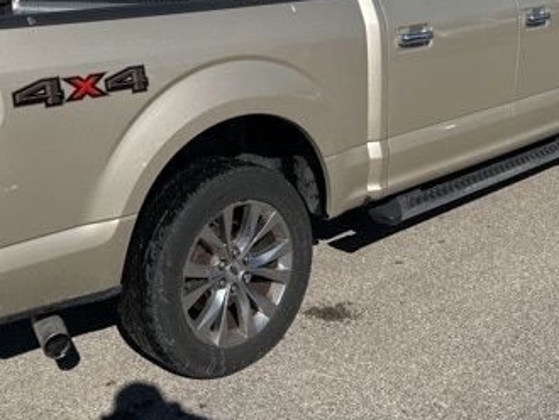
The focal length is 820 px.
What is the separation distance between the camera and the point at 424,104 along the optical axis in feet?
12.8

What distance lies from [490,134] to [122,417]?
2.45 metres

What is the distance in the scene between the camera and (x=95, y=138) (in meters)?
2.64

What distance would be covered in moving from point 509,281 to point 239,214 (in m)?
1.58

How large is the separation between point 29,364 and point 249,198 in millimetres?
1195

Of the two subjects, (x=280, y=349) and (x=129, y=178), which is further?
(x=280, y=349)

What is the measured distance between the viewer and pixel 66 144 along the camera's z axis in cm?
257

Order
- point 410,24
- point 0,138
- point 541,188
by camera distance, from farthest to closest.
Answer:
point 541,188, point 410,24, point 0,138

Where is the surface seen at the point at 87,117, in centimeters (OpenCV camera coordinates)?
(-62, -30, 259)

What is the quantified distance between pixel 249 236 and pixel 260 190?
196mm

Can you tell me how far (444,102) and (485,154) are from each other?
1.83ft

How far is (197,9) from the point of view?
2.91 meters

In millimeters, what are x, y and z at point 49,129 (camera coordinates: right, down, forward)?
(-716, -249, 2501)

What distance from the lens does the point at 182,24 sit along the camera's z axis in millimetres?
2842

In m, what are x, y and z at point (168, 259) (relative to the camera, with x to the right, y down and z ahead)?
(-0.40, 0.18, 2.96)

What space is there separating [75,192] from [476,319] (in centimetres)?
198

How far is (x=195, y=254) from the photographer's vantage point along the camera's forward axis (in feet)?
10.4

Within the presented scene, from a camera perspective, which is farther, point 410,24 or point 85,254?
point 410,24

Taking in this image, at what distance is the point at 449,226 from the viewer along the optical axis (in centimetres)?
493

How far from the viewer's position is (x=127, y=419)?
120 inches

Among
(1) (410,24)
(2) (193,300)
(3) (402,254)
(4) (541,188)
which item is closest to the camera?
(2) (193,300)

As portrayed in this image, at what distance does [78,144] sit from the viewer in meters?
2.60

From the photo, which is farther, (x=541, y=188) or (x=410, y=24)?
(x=541, y=188)
